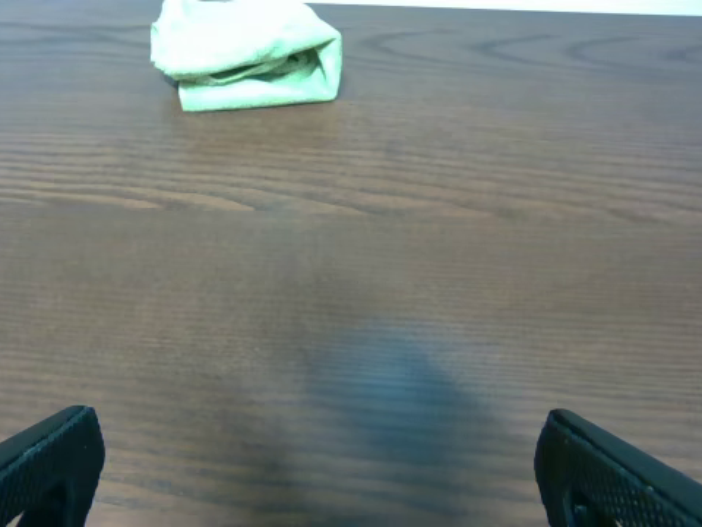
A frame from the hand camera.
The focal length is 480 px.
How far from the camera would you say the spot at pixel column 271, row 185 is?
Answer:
0.326 m, roughly.
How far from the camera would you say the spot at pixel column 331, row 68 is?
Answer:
0.380 m, roughly.
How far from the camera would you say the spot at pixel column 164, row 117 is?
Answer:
0.370 m, roughly.
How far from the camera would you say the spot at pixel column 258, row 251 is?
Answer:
0.286 m, roughly.
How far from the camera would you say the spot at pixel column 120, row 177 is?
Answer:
0.320 m, roughly.
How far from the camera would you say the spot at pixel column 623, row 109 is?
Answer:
0.427 m, roughly.
